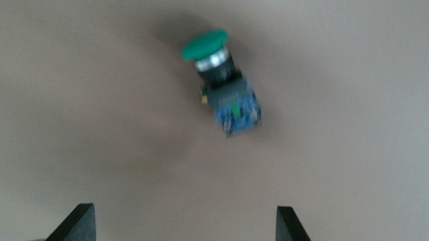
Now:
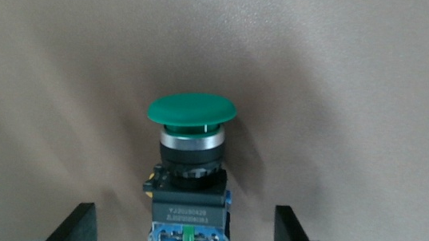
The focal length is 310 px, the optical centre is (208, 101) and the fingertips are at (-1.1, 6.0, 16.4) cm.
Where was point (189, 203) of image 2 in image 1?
[226, 92]
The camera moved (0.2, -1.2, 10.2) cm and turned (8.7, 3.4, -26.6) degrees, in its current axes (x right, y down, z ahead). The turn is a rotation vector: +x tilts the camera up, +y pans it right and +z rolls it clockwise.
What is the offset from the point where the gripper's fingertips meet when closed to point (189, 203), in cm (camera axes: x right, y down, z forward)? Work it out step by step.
Same point in image 1: (226, 92)
Lens distortion: small
Corrected for the turn = (226, 92) rotated by (-8.7, -3.4, 26.6) degrees = (200, 142)
Disparity in y = 142 − 203 = -61 px
Pixels from centre = 142 − 101 = 41 px
Depth = (focal length × move down − pixels from centre × move ahead) / disparity = (310 × (-1.2) − 41 × 10.2) / (-61) = (-372 − 418.2) / (-61) = -790.2 / (-61) = 13.0 cm
Right of the camera = (x − centre x) × depth / focal length = (189 − 208) × 13.0 / 310 = -0.8 cm
Down from the camera = (y − centre y) × depth / focal length = (203 − 101) × 13.0 / 310 = 4.3 cm
Offset = (right, down, depth) − fingertips = (-0.8, 4.3, 13.0) − (-1.1, 6.0, 16.4) = (0.3, -1.7, -3.4) cm
Is that point where the fingertips would close? no
